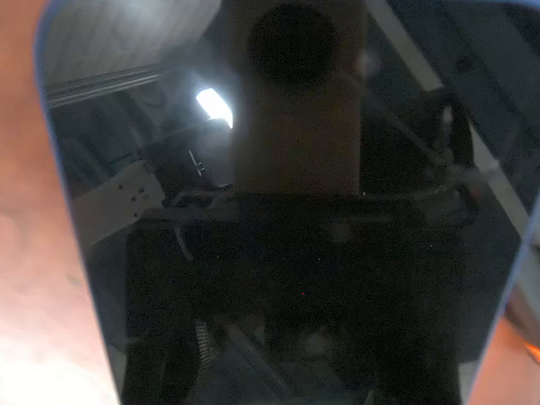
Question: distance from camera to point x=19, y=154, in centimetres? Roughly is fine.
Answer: approx. 12 cm

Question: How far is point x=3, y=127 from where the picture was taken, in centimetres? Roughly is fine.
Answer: approx. 12 cm

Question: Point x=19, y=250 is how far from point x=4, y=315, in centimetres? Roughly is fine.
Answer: approx. 2 cm

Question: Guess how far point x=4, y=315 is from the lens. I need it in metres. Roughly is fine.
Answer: approx. 0.13 m

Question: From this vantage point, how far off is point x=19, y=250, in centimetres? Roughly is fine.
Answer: approx. 13 cm

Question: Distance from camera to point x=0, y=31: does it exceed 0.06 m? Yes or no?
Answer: yes

